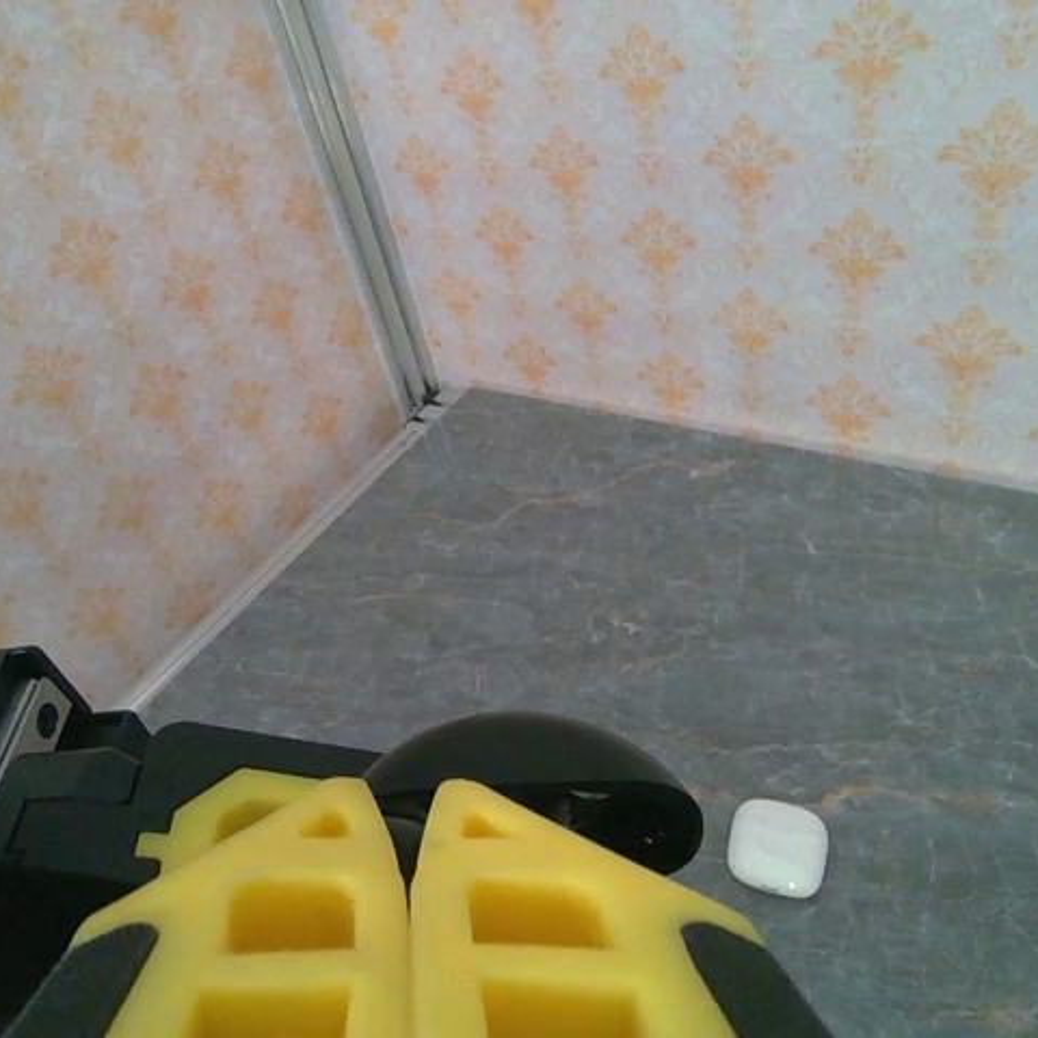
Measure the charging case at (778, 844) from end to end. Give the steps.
Actual size ≈ 4.5 cm
Opposite edges: (769, 892), (787, 803)
Size in the image = √((787 - 769)² + (892 - 803)²) = 91 px
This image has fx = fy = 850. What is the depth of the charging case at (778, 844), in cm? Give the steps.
Distance = focal length × actual size / size in the image = 850 × 4.5 / 91 = 42.0 cm
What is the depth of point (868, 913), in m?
0.40
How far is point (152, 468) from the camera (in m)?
0.71
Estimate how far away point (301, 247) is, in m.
0.77
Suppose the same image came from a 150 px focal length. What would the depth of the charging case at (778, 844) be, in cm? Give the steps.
Distance = focal length × actual size / size in the image = 150 × 4.5 / 91 = 7.4 cm
